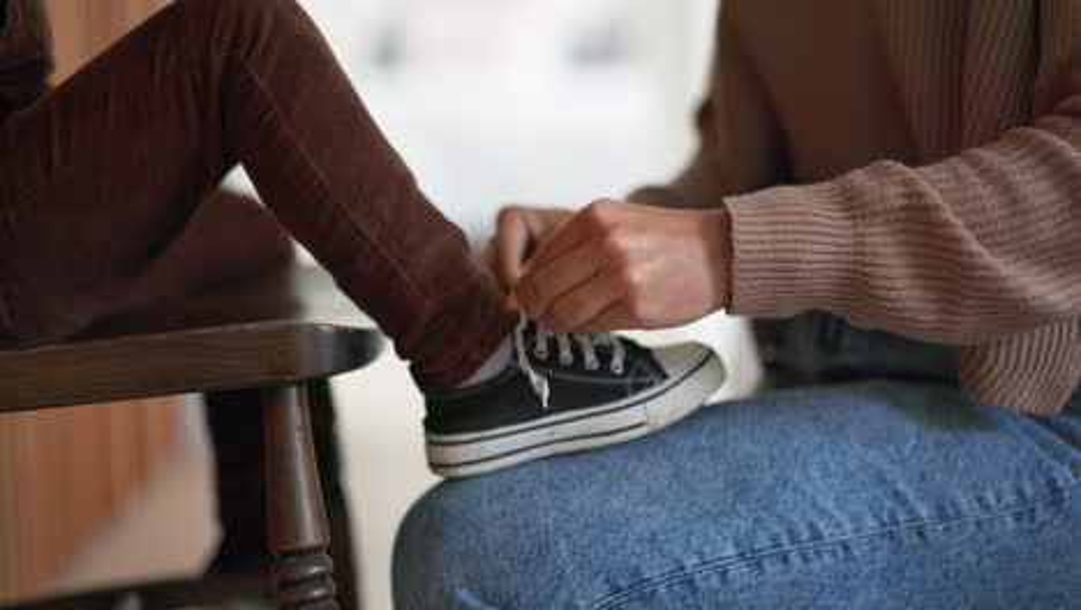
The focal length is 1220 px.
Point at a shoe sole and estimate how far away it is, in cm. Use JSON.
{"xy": [576, 426], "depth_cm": 71.9}
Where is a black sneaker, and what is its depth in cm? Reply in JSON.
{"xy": [567, 400], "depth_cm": 72.0}
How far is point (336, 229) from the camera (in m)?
0.675
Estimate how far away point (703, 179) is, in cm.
96.1
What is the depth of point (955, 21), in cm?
71.9
